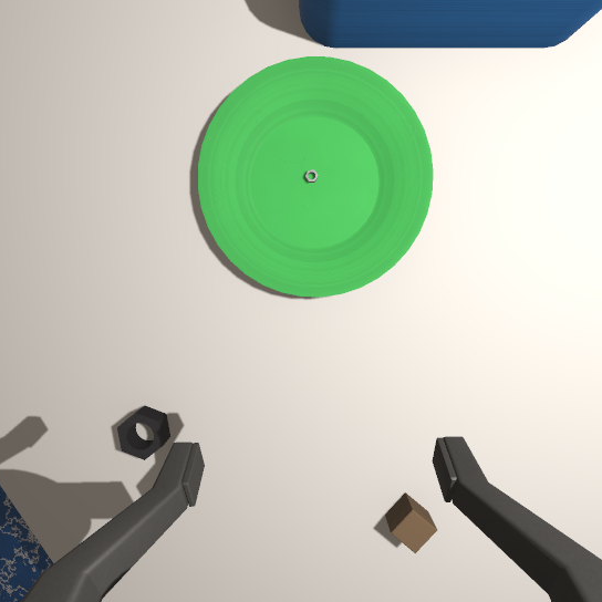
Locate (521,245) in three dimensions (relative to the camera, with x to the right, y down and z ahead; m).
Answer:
(0.197, -0.050, 0.371)

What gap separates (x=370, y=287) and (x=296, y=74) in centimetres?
19.1

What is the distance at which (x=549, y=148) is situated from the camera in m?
0.363

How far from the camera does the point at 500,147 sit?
364 mm

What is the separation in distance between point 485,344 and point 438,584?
0.780 feet

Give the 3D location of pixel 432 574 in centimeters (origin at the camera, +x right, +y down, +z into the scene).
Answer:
(12.6, 26.4, 39.9)

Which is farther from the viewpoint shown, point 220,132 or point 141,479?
point 141,479

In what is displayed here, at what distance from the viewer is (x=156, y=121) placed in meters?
0.367

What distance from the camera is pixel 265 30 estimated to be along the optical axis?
0.359 meters

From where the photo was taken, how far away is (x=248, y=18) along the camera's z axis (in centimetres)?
35.8

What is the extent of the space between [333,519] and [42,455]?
0.285 meters

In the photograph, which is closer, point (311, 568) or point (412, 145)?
point (412, 145)

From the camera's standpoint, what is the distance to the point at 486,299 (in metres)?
0.375

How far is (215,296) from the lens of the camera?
0.379 metres

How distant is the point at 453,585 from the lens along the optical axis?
400 millimetres

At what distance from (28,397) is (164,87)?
31.2 centimetres
